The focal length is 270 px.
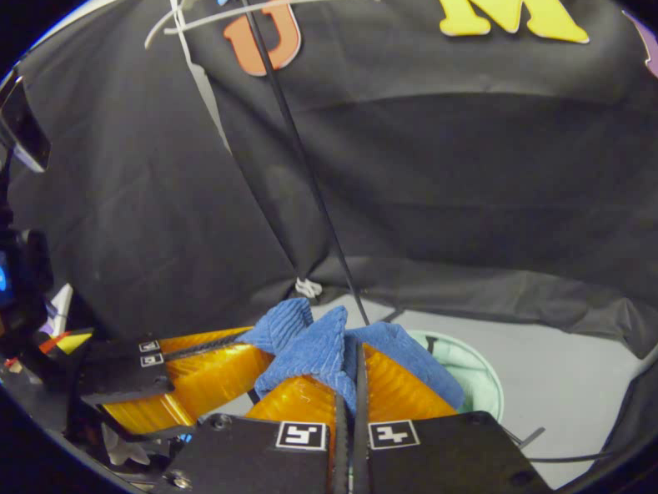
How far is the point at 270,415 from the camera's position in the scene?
0.265ft

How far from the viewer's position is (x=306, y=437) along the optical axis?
61mm

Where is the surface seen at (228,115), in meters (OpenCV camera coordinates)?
(-0.261, -0.374, 0.568)

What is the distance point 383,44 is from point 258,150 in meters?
0.398

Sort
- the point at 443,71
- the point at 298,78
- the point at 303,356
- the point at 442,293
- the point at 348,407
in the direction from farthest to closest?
the point at 442,293 > the point at 298,78 > the point at 443,71 > the point at 303,356 > the point at 348,407

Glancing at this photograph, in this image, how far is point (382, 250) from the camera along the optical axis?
540mm

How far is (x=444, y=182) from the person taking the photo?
371 mm

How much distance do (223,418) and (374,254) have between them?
508mm

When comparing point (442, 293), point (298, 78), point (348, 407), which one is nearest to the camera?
point (348, 407)

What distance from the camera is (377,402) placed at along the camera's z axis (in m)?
0.087

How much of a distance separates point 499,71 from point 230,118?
60.2 centimetres

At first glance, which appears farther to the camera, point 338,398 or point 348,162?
point 348,162

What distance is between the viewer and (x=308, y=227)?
0.620 meters

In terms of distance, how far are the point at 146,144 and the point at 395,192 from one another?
64.9 centimetres

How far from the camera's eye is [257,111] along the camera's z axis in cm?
50.6

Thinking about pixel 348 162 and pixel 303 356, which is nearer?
pixel 303 356

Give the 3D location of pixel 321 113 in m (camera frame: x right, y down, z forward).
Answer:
(-0.017, -0.256, 0.400)

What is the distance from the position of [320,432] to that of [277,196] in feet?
1.936

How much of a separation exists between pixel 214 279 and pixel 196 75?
2.173 ft

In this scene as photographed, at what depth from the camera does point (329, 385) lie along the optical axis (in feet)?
0.338

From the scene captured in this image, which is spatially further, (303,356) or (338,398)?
(303,356)

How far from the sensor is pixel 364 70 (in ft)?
1.030

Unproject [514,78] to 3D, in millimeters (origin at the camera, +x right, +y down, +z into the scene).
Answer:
(230, -245, 210)
